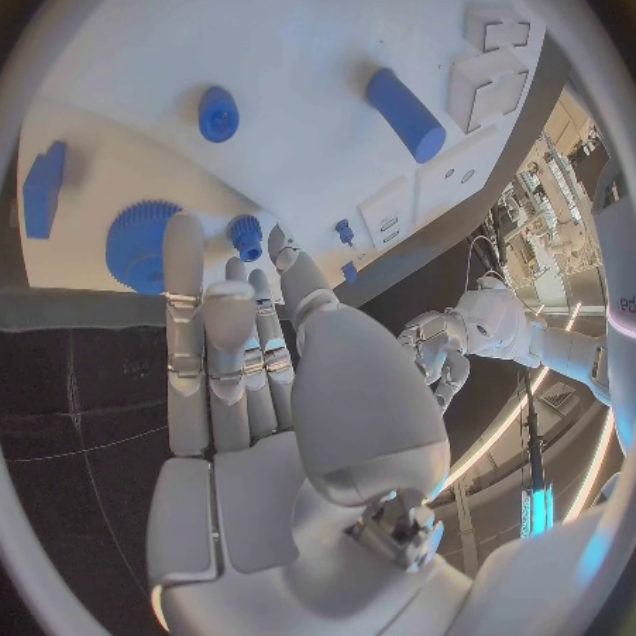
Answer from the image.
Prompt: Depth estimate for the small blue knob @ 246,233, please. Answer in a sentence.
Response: It's about 0.110 metres away.

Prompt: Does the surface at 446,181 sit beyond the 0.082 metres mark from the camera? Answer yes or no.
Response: yes

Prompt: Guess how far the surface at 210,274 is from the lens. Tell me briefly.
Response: Approximately 0.148 metres.

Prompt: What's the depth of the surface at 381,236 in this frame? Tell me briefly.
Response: About 0.227 metres.

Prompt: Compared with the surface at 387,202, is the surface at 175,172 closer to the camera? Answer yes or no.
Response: yes

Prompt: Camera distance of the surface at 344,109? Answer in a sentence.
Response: It's about 0.072 metres away.

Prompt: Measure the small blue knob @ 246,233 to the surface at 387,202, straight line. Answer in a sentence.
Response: I get 0.134 metres.

